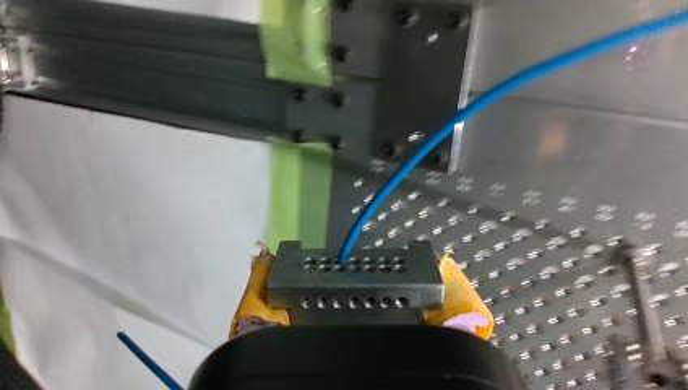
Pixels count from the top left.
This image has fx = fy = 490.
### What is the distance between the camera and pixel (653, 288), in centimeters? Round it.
28 cm.

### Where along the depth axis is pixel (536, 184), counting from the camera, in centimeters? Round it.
29 cm.

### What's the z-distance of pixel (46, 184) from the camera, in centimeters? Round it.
50 cm.

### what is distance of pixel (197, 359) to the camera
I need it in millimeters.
469 mm.

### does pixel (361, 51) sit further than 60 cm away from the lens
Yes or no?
No.

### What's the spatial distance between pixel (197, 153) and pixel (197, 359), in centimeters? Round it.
20 cm.

